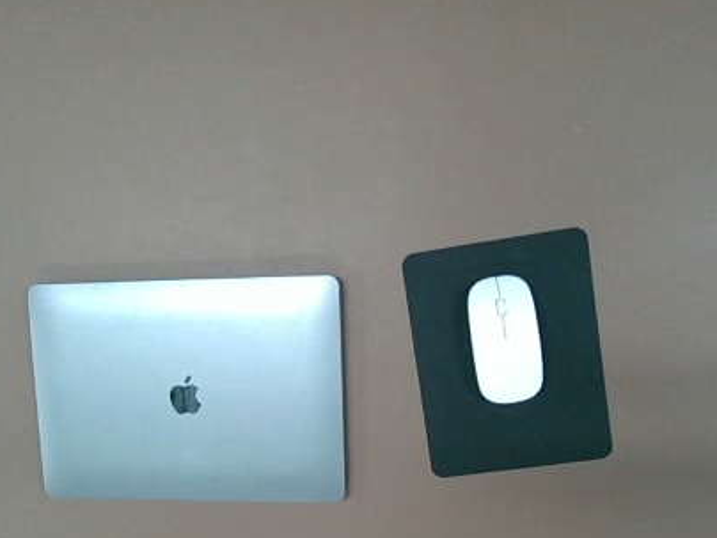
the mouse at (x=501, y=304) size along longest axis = 112 mm
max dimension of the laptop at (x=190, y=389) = 304 mm
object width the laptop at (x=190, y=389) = 212 mm
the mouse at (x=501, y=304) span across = 57 mm
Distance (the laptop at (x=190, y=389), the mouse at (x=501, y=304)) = 299 mm
